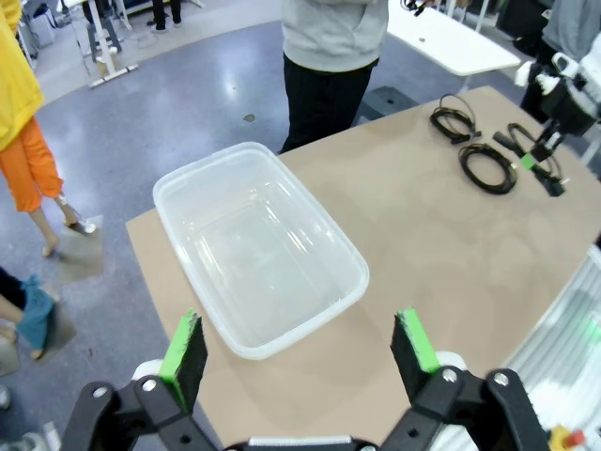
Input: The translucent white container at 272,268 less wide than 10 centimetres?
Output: No
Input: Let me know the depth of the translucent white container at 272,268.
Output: Maybe 56.5 centimetres.
